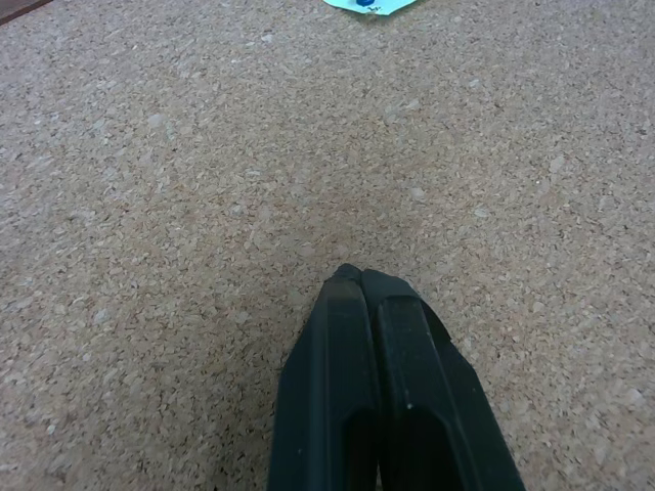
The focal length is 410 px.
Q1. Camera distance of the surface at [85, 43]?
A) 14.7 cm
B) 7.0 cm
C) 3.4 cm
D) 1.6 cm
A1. A

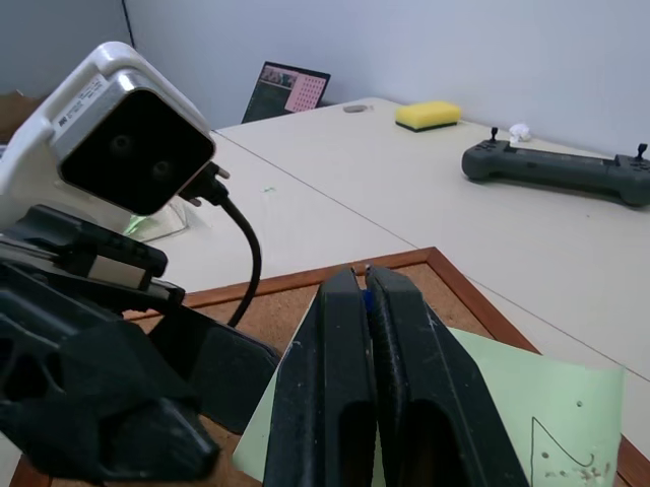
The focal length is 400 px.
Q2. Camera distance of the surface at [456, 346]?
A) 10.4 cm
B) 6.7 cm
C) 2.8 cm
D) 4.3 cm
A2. B

